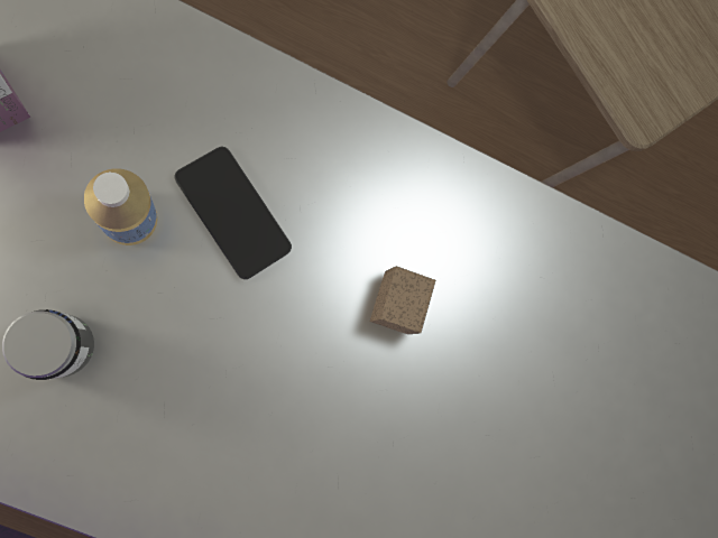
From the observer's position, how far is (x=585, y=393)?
777 millimetres

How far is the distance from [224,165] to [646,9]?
42.96 inches

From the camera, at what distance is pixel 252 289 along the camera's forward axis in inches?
27.35

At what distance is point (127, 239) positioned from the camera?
634 millimetres

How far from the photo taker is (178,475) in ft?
2.126

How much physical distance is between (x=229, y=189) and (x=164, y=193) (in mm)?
74

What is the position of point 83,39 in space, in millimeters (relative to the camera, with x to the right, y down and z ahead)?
(-320, -266, 687)

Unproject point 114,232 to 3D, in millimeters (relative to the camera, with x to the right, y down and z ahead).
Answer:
(-246, -37, 598)

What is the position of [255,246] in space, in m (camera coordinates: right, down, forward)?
(-0.121, -0.027, 0.694)

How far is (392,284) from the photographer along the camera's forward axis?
2.248 ft

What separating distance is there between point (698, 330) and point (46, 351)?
0.798 m

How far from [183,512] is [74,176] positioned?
390 mm

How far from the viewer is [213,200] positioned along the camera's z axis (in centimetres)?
69.0

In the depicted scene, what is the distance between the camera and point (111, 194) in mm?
547

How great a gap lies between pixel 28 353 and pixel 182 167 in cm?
26.2

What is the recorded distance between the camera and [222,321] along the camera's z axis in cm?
68.2

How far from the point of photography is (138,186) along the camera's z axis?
58.2 cm

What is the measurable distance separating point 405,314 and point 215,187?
0.862 ft
